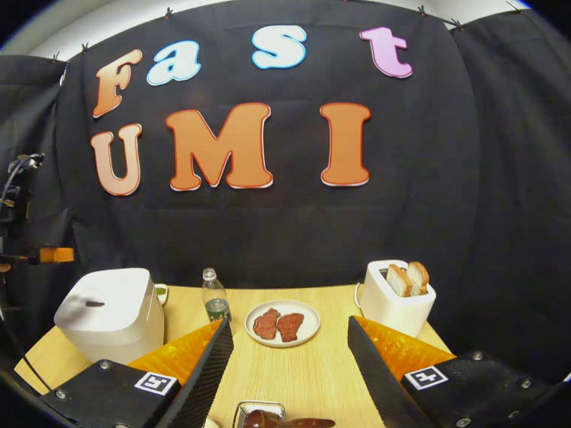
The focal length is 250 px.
**Question:** Tell me: the table located at x=321, y=384 or the wall located at x=477, y=188, which is nearer the camera?
**Answer:** the table

**Question:** Looking at this photo, what's the depth of the spot at pixel x=80, y=224?
**Answer:** about 837 millimetres

**Question:** Looking at this photo, what's the depth of the spot at pixel x=474, y=310?
**Answer:** about 622 millimetres

**Question:** camera to the spot at pixel x=191, y=346 distance pls
**Answer:** about 105 millimetres

**Question:** So how far is the wall located at x=477, y=188 from the table located at x=321, y=384?
**Answer:** about 905 millimetres

**Question:** how far is it the spot at pixel x=121, y=66 to the spot at pixel x=474, y=310
**Answer:** about 1800 millimetres

